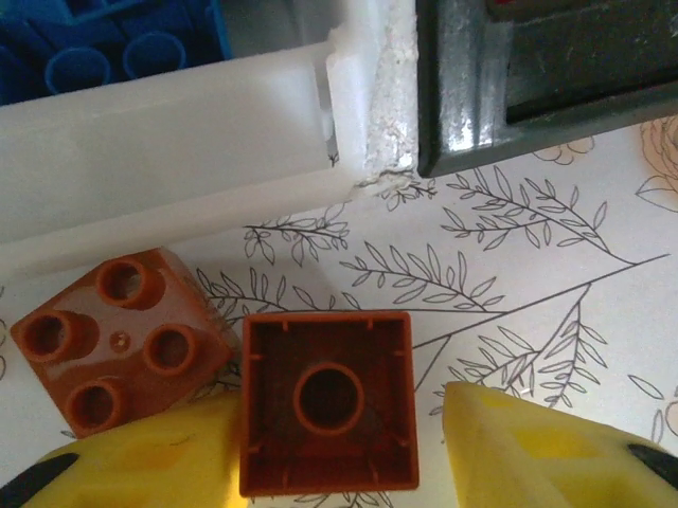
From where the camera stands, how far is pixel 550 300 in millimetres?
105

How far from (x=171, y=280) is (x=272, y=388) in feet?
0.104

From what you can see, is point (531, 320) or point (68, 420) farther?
point (531, 320)

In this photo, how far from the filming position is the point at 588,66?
0.072 metres

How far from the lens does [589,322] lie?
0.104 m

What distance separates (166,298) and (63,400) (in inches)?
1.12

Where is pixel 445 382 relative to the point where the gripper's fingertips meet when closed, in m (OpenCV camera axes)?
(0.023, -0.003, 0.006)

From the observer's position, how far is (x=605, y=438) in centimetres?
6.5

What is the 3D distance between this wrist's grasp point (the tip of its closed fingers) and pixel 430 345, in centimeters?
2.4

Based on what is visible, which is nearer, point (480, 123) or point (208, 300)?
point (480, 123)

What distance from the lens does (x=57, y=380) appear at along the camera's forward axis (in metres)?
0.084

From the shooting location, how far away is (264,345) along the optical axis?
0.085 m

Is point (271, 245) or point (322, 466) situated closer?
point (322, 466)

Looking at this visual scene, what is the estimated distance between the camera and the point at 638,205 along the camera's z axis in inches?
4.41

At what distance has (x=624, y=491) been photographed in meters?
0.057

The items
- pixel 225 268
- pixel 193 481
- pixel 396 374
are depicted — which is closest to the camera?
pixel 193 481

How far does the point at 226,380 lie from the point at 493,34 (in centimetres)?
8.8

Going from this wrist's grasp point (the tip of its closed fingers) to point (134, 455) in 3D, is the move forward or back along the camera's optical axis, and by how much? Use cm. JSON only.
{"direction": "back", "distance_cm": 2.4}

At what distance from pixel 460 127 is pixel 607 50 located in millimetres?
29

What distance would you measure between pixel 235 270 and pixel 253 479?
48 mm

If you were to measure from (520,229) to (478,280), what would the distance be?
1.9cm

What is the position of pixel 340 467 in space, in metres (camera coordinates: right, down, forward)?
(0.000, 0.041, 0.079)

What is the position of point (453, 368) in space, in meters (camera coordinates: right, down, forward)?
(0.027, 0.028, 0.100)

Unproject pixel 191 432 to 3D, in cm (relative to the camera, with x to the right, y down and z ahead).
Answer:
(-2.6, 3.1, 7.1)

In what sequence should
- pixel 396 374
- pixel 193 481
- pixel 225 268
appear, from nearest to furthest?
pixel 193 481 → pixel 396 374 → pixel 225 268

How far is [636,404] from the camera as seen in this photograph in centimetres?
10.1

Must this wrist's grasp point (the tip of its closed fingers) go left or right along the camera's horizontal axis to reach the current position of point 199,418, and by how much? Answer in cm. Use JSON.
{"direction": "left", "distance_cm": 2.8}
